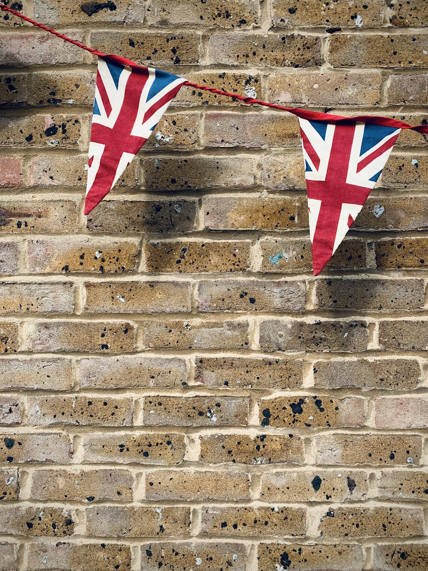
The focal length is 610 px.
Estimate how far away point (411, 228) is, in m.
1.204
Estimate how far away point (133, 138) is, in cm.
102.3
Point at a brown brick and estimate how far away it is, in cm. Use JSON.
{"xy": [265, 49], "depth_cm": 118.8}
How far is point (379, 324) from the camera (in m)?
1.210
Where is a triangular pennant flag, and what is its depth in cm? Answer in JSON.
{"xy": [123, 119], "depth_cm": 102.3}
